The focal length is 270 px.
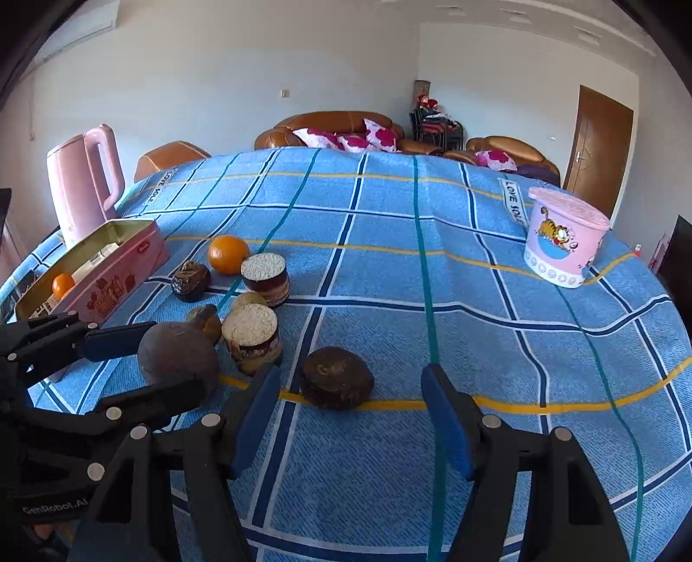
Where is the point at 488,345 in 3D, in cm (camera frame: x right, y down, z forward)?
(9.2, 3.1, 15.7)

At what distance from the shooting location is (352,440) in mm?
115

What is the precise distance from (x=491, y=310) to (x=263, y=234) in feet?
0.773

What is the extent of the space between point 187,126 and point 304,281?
2439mm

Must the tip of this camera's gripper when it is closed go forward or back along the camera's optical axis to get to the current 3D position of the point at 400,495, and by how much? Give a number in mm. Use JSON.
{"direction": "back", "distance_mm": 37}

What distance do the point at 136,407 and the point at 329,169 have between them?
1.214 feet

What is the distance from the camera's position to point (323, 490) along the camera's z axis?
0.312 feet

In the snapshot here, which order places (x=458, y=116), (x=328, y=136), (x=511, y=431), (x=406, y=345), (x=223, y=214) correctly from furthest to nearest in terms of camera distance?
(x=458, y=116), (x=328, y=136), (x=223, y=214), (x=406, y=345), (x=511, y=431)

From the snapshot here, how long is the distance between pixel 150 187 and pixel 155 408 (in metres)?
0.517

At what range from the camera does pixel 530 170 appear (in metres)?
2.346

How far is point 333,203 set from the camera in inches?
12.56

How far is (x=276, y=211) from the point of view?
0.308 m

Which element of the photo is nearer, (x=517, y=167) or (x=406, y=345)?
(x=406, y=345)

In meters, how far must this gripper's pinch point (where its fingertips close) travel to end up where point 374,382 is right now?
0.020

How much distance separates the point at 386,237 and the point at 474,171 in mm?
214

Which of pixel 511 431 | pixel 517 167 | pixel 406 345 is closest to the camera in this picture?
pixel 511 431

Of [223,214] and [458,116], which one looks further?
[458,116]

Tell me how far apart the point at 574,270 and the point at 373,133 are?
116.29 inches

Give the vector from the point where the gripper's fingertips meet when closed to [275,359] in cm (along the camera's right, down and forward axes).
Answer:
(-4.3, -0.1, 1.5)

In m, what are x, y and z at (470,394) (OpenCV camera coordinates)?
(0.065, 0.052, 0.125)

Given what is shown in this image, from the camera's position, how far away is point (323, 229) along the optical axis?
27.7cm

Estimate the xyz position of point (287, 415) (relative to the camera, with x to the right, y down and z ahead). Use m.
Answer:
(-0.032, 0.062, 0.127)

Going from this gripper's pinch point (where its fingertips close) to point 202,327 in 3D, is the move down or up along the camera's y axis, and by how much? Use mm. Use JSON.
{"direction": "up", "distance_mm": 20}

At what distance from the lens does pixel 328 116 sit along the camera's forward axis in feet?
7.758

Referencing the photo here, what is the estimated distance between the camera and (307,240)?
263 mm

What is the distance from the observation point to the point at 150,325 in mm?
122

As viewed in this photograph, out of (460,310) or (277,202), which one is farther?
(277,202)
